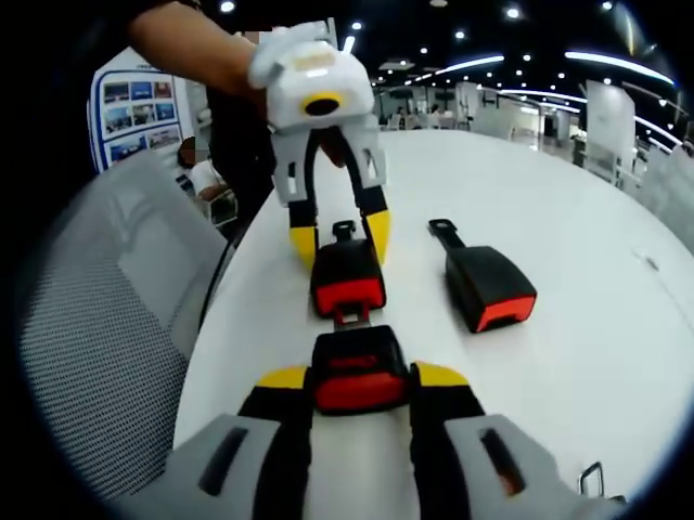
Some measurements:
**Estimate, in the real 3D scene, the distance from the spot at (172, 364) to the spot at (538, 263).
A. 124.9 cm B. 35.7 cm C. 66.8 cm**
B

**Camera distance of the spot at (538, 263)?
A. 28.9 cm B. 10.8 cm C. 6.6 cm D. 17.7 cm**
D

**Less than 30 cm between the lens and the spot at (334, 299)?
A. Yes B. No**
A

